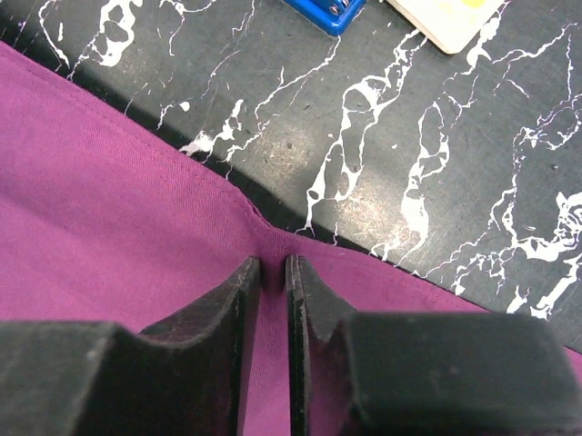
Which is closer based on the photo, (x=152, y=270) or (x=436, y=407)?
(x=436, y=407)

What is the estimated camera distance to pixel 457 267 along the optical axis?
22.2cm

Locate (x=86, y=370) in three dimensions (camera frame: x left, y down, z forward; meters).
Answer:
(0.017, 0.013, 0.030)

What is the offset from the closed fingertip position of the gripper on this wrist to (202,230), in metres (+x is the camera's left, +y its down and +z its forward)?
(0.040, -0.012, 0.043)

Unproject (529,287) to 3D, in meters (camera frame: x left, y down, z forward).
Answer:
(-0.148, 0.041, 0.221)

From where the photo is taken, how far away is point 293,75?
215 millimetres

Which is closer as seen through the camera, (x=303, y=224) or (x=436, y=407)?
(x=436, y=407)

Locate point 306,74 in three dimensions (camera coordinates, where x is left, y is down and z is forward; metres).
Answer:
(-0.009, -0.089, 0.214)

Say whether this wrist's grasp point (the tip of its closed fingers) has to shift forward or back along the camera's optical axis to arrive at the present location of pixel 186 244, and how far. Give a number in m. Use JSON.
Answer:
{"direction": "forward", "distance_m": 0.046}

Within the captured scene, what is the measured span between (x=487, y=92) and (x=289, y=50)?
0.120 m

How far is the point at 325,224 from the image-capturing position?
8.84 inches

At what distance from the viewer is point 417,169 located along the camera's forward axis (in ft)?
0.710

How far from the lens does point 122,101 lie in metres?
0.224

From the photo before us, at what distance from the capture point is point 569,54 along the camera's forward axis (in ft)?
0.665

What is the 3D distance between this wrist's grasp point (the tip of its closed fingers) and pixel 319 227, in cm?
8.1

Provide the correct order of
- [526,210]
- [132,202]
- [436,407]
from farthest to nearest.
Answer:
[526,210] > [132,202] > [436,407]

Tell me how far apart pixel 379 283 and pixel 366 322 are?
0.616ft

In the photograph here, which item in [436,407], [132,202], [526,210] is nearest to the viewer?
[436,407]

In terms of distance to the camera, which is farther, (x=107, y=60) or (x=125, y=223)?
(x=107, y=60)

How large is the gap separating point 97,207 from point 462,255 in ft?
0.708

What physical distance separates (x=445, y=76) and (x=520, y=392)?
0.711ft

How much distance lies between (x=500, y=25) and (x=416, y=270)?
150 mm

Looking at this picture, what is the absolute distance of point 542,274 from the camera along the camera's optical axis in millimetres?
219

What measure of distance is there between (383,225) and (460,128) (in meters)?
0.074

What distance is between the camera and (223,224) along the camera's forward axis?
18.8 cm

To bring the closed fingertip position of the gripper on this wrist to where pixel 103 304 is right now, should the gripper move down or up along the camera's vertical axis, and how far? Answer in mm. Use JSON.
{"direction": "down", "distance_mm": 32}

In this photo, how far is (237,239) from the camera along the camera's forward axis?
18.7cm
